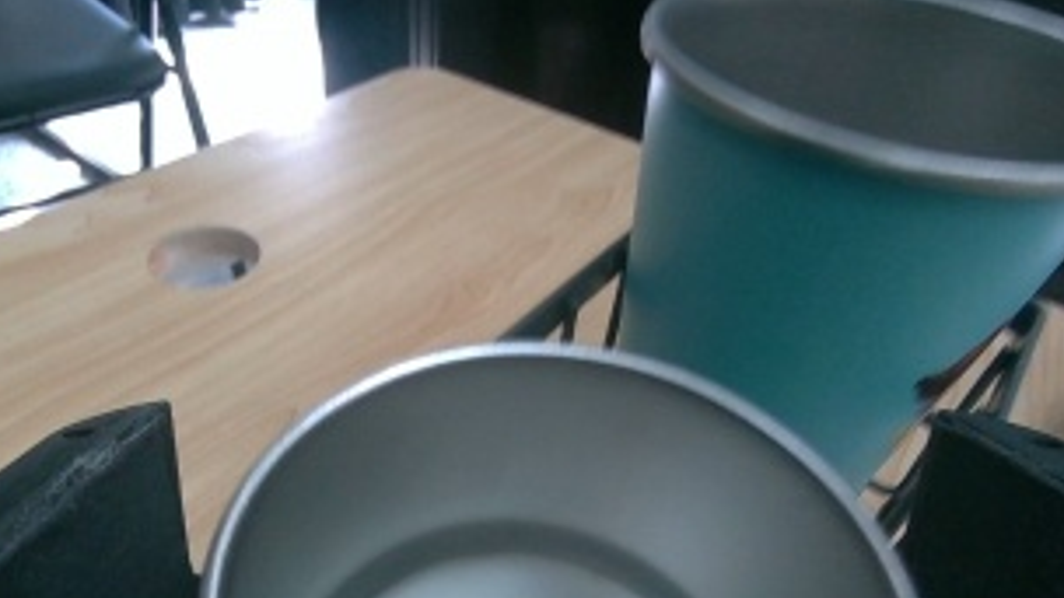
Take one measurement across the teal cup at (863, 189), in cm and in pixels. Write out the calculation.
Physical span ≈ 7.2 cm
Edges: (651, 61), (1034, 293)
Span in the image = √((1034 - 651)² + (293 - 61)²) = 448 px
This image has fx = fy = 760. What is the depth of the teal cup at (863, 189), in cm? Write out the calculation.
Depth = focal length × physical span / span in the image = 760 × 7.2 / 448 = 12.2 cm
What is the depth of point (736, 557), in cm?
11.2
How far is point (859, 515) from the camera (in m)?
0.082
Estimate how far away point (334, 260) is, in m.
0.345
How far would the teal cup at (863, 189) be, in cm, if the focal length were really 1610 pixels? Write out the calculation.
Depth = focal length × physical span / span in the image = 1610 × 7.2 / 448 = 25.9 cm
